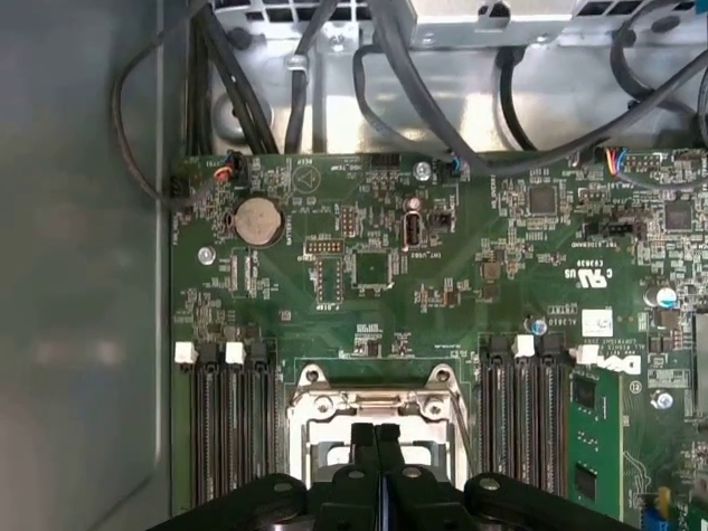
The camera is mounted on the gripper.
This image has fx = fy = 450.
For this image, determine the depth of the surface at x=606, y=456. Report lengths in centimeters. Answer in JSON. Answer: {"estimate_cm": 15.9}
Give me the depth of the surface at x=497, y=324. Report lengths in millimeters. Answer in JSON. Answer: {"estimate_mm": 190}
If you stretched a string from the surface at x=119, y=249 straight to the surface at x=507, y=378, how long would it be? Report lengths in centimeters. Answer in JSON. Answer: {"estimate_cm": 16.1}
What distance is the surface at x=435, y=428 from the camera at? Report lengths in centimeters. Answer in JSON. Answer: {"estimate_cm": 18.2}
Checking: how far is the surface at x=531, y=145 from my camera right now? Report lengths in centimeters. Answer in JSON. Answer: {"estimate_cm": 19.5}
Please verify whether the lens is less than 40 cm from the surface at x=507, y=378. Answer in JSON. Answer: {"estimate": true}
